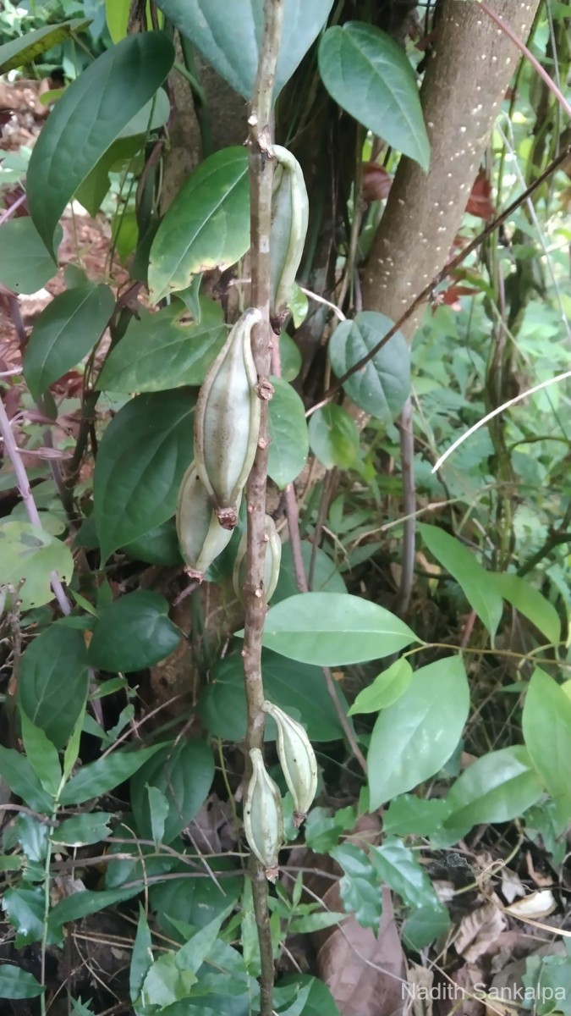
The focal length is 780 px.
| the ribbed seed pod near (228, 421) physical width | 1.9 centimeters |
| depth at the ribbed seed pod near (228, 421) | 23.0 centimeters |
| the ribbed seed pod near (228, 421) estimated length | 6.5 centimeters |
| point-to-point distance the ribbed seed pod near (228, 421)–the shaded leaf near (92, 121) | 18.7 centimeters |
